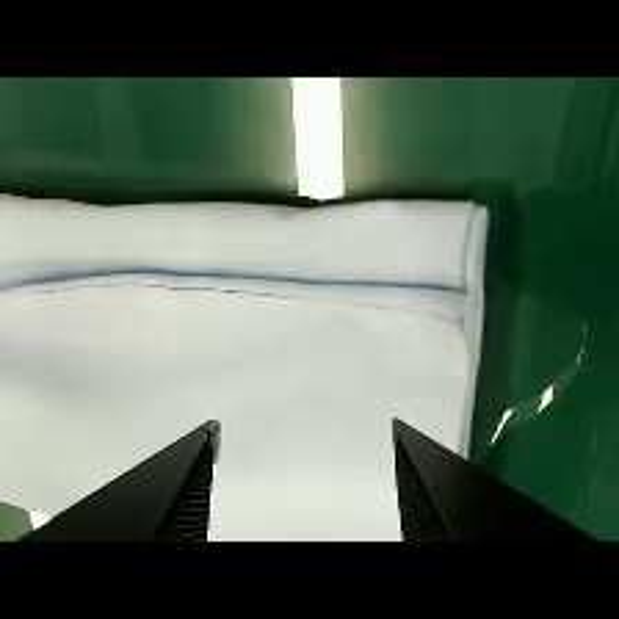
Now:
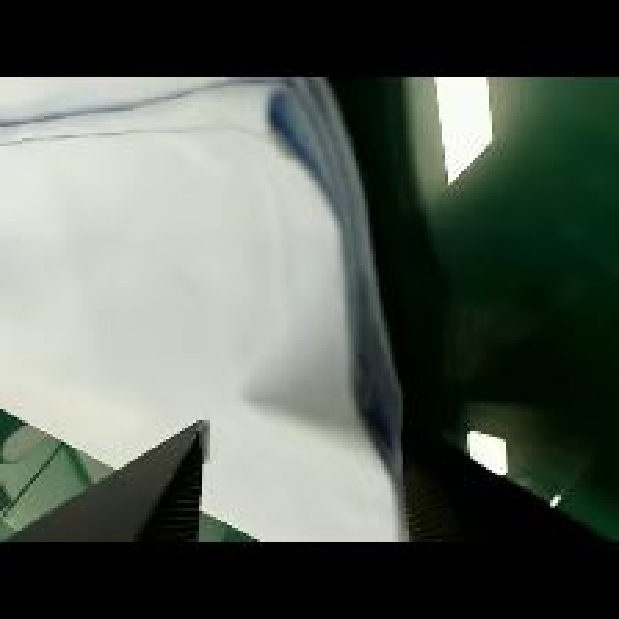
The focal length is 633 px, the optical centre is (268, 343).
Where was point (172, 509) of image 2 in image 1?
on the gripper
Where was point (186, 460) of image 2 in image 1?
on the gripper
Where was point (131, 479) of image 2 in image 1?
on the gripper
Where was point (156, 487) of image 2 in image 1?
on the gripper
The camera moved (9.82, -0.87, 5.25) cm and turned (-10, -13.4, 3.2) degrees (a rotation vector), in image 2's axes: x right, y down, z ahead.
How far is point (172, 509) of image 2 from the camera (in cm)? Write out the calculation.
In image 1: it moves with the camera, so can't triangulate
Depth by eye: about 13.5 cm
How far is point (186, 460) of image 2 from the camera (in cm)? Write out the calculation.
In image 1: it moves with the camera, so can't triangulate
Depth by eye: about 14.1 cm
